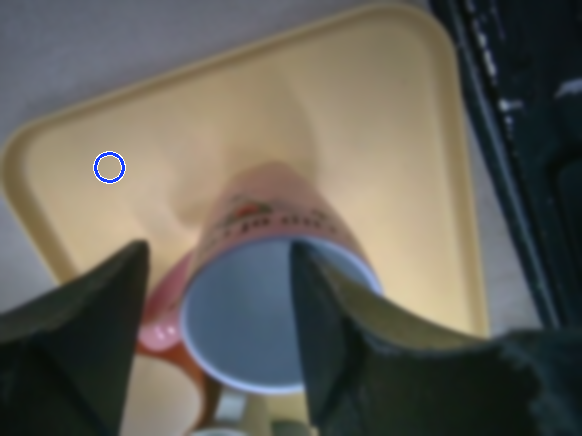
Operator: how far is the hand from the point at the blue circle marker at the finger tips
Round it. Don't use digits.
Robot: nine centimetres
